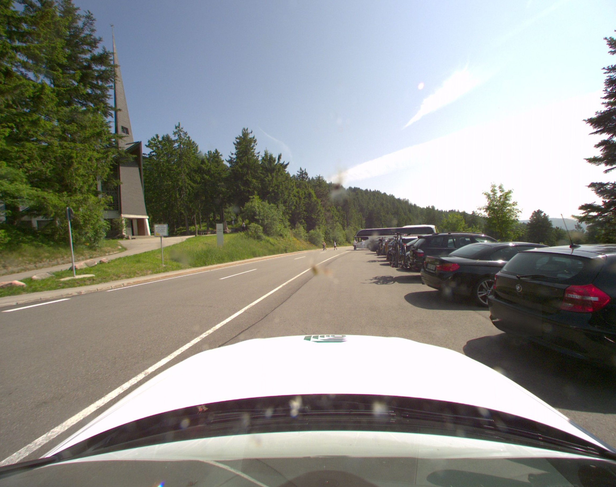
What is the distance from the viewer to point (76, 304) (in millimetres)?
7700

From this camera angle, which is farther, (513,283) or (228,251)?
(228,251)

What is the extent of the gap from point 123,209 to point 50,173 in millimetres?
19853

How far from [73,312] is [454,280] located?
9.02 meters

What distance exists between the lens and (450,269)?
5.69 metres

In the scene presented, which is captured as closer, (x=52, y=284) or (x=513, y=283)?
(x=513, y=283)

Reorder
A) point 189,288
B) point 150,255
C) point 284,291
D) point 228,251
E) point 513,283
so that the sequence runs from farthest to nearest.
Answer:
point 228,251
point 150,255
point 189,288
point 284,291
point 513,283

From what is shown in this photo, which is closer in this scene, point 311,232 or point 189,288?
point 189,288

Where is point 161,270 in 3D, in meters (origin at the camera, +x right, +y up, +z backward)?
(-9.24, -1.65, -16.90)

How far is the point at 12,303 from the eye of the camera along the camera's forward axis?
8.48 metres

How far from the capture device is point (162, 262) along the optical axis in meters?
17.8

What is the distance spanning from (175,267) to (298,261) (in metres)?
8.62

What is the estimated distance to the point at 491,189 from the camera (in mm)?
14170

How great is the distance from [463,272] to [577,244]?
2362 mm

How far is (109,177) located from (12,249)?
11.9 meters

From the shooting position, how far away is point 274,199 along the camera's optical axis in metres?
50.5

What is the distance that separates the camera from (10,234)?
1655 centimetres

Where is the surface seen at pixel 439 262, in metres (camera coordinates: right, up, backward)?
(3.07, -0.44, -5.88)

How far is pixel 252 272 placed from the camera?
13.6 m

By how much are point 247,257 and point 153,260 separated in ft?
36.8

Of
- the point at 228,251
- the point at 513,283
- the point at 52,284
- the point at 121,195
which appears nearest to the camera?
the point at 513,283

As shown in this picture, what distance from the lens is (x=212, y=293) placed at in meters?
8.26

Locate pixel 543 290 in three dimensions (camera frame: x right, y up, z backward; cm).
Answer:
(264, -52, -277)
